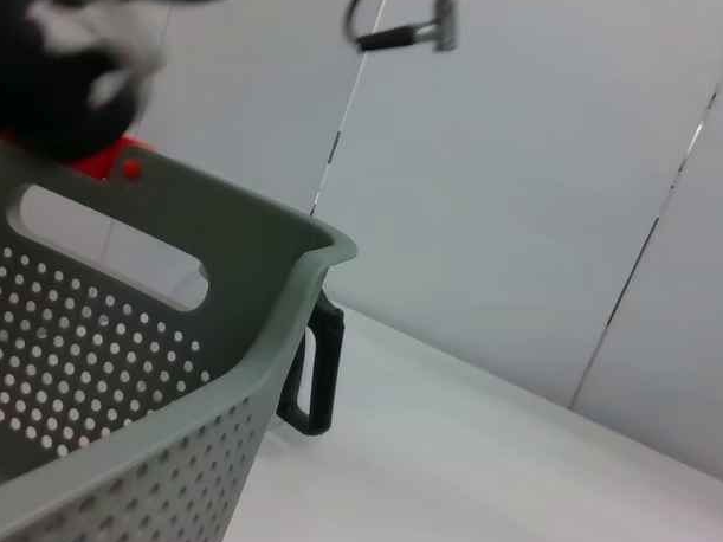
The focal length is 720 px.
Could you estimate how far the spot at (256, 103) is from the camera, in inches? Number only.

31.5

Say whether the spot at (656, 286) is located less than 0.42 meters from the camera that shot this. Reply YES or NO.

NO

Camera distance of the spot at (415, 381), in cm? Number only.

74.8

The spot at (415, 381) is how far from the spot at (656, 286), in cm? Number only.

30.2

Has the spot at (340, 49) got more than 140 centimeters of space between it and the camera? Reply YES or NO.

NO

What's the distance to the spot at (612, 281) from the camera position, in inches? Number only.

33.0

